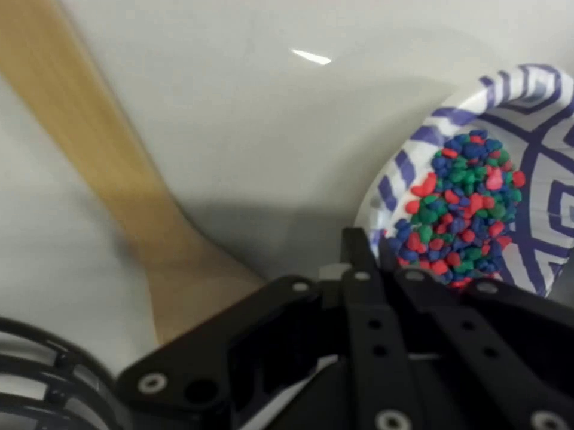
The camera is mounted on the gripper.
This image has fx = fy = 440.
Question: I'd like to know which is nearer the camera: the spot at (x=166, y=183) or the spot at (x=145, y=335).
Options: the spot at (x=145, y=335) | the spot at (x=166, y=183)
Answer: the spot at (x=166, y=183)

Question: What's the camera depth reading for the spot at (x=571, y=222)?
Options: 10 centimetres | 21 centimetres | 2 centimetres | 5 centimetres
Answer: 21 centimetres

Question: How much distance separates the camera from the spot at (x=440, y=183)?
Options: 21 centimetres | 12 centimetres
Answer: 21 centimetres

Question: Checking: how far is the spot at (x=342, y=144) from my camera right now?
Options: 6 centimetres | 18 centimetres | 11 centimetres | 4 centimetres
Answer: 18 centimetres

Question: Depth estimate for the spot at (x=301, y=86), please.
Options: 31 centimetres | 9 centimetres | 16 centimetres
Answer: 16 centimetres

